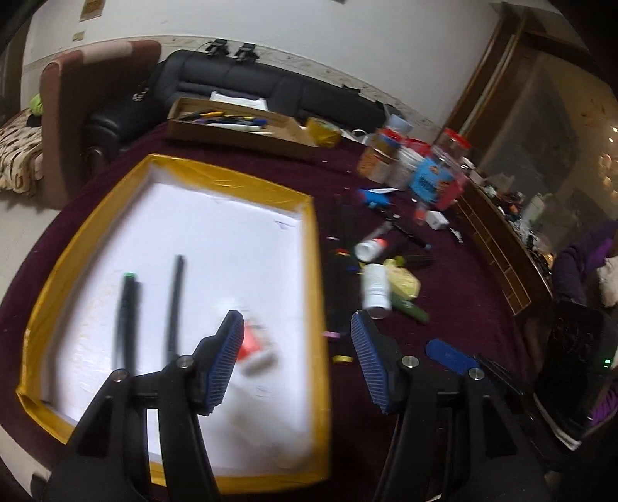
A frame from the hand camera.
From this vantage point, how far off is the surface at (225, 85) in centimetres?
114.3 cm

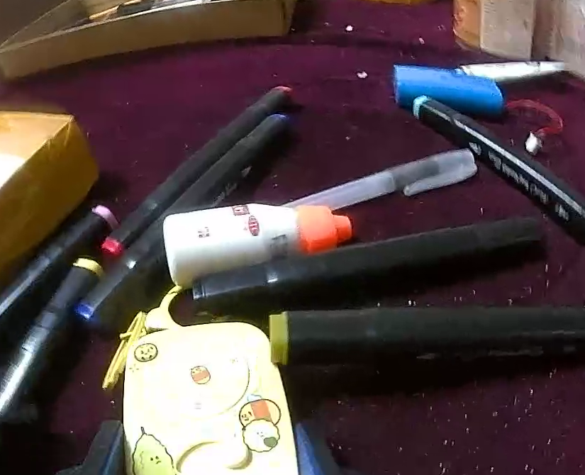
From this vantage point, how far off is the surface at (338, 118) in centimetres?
24.4 cm

